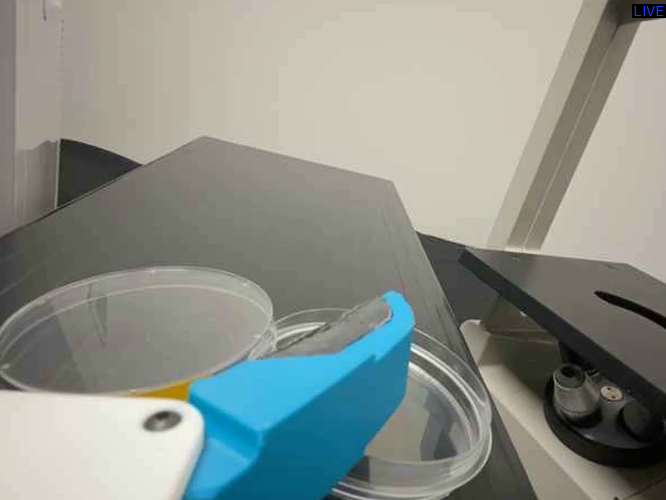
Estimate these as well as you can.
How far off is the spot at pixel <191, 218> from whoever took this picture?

roughly 13.5 inches

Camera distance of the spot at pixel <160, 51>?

roughly 38.5 inches

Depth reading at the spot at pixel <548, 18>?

roughly 35.7 inches

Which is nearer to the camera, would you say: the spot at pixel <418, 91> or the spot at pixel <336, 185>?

the spot at pixel <336, 185>

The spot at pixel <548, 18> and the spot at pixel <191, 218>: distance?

roughly 34.0 inches

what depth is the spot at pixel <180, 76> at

roughly 39.0 inches

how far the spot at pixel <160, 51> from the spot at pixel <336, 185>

roughly 25.5 inches

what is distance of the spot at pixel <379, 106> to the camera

roughly 38.7 inches

